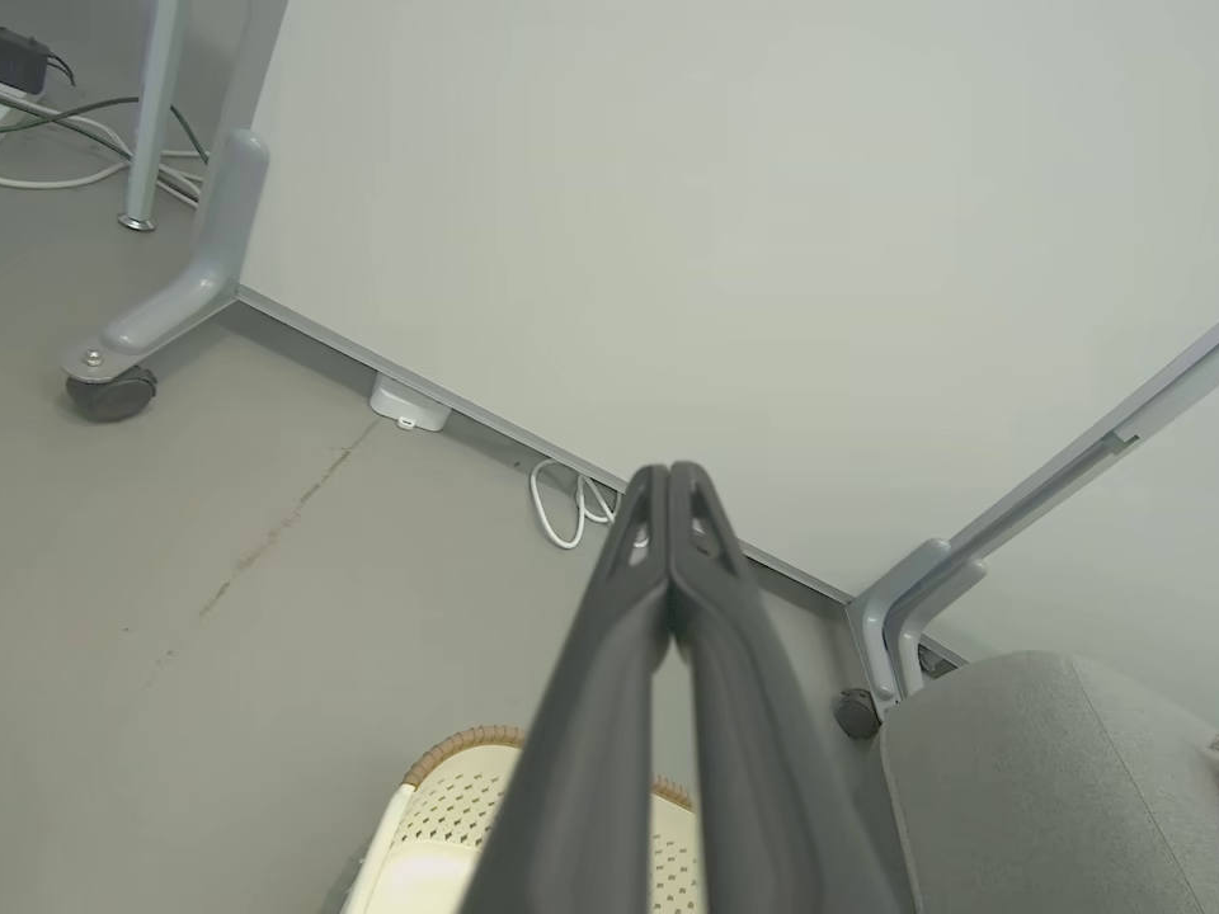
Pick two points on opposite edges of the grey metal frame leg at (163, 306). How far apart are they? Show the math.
True span ≈ 25.3 cm
Edge pixels: (109, 380), (266, 171)
Span in pixels = √((266 - 109)² + (380 - 171)²) = 261 px
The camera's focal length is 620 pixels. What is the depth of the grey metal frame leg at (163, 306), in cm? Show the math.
Depth = focal length · true span / span in pixels = 620 · 25.3 / 261 = 60.1 cm
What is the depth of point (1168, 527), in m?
0.870
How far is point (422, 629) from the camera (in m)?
0.613
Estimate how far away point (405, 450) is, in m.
0.765
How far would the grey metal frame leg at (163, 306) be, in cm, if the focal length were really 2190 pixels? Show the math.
Depth = focal length · true span / span in pixels = 2190 · 25.3 / 261 = 212.3 cm
